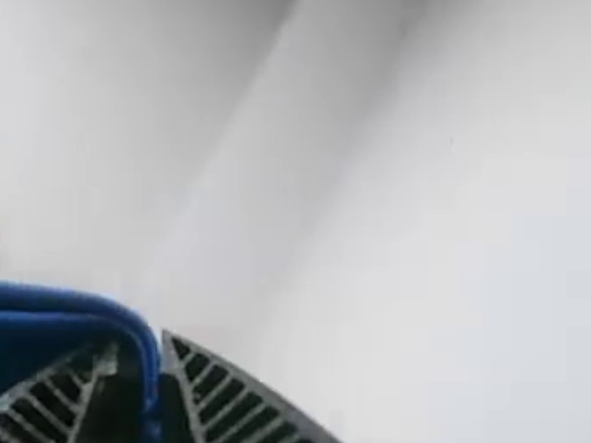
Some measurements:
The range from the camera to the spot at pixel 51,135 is 1.5 m.
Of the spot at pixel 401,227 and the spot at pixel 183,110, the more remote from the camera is the spot at pixel 183,110.
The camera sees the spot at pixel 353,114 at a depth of 1.5 m.
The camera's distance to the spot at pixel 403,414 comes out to 0.9 m.
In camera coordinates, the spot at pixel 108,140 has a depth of 1.5 m.
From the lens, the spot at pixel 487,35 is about 1.2 m away.
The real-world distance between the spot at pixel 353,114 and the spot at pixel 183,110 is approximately 0.3 m.
